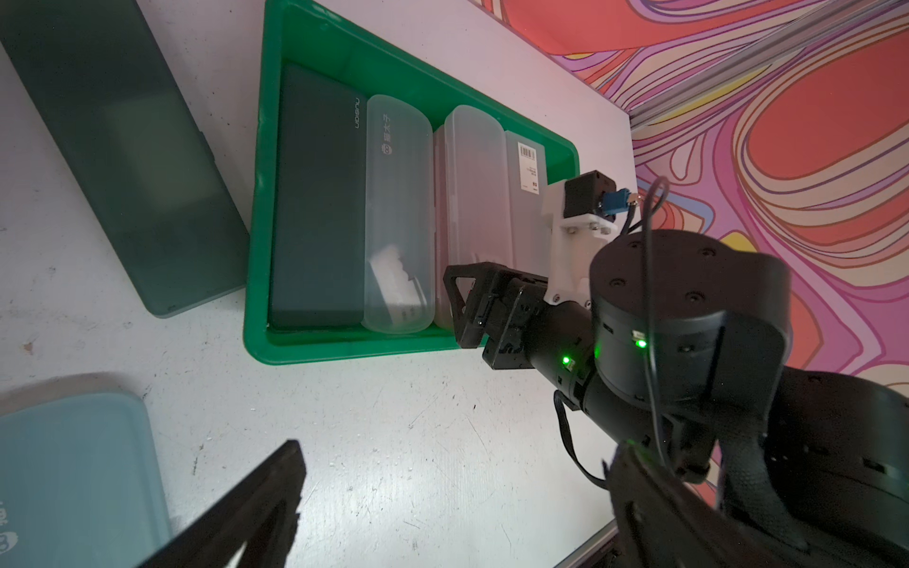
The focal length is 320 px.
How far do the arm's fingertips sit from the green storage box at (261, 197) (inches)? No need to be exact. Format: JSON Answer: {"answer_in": 7}
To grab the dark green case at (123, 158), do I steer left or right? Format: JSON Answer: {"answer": "left"}
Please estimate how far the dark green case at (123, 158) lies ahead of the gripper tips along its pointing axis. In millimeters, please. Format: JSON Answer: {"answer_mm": 145}
